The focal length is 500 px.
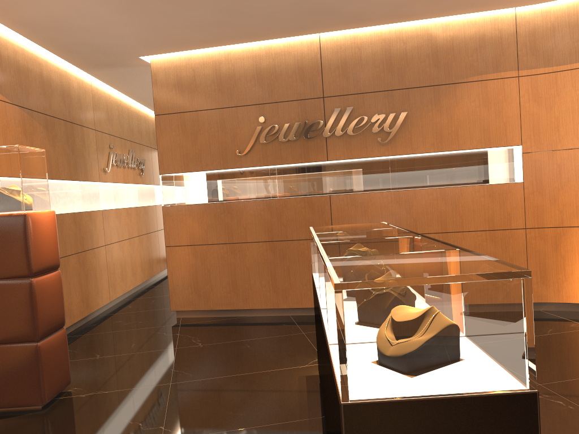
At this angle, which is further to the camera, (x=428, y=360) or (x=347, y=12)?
(x=347, y=12)

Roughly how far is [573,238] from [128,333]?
16.6 ft

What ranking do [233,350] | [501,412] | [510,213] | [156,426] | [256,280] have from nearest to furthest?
[501,412] < [156,426] < [233,350] < [510,213] < [256,280]

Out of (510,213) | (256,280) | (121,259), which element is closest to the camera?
(510,213)

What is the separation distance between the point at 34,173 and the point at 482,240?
14.9 feet

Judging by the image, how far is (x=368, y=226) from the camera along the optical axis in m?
3.67

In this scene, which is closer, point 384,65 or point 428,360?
point 428,360

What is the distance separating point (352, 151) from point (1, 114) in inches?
145

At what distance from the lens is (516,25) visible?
17.8ft

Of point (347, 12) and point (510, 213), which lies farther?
point (510, 213)

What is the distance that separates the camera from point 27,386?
3.76 meters

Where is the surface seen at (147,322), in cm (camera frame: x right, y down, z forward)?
(-178, 133, 631)

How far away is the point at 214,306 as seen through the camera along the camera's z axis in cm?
631

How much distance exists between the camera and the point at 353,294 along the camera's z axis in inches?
60.2

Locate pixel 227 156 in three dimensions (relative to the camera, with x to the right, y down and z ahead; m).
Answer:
(-0.76, -0.75, 6.16)

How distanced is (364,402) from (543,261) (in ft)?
15.5

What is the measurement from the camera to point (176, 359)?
4789mm

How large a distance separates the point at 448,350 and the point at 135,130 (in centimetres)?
845

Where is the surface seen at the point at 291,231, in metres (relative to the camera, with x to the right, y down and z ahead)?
(0.02, 0.18, 6.06)

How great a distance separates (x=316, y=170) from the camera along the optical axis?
5962mm

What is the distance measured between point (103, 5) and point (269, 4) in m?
1.52

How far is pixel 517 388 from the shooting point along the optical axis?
154 centimetres

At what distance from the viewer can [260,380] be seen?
4.09m
